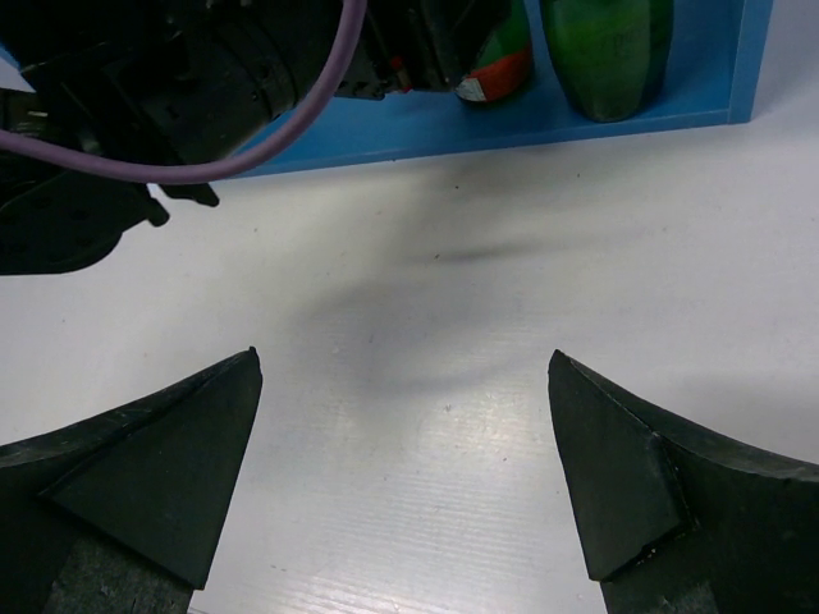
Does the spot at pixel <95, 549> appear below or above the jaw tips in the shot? Below
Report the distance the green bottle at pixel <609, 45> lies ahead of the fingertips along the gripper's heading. 20.0 cm
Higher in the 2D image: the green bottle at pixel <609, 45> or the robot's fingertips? The green bottle at pixel <609, 45>
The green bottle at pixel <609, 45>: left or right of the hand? Right
